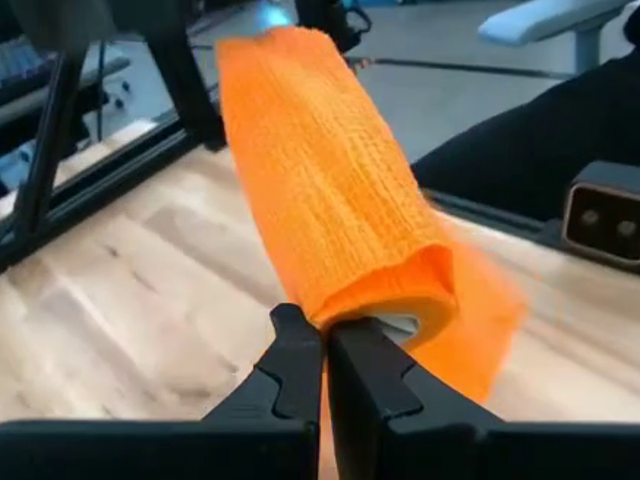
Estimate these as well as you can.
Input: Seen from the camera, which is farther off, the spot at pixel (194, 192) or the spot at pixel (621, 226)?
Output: The spot at pixel (194, 192).
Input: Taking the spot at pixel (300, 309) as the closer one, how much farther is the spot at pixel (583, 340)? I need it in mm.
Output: ~160 mm.
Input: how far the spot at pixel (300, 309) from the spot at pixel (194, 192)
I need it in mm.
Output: ~400 mm.
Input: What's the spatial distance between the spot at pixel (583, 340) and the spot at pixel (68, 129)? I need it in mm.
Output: ~446 mm.
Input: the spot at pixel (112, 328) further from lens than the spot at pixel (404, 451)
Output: Yep.
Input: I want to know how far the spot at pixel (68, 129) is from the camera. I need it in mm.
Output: ~434 mm.
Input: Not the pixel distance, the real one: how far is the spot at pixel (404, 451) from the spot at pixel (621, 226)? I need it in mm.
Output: ~262 mm.
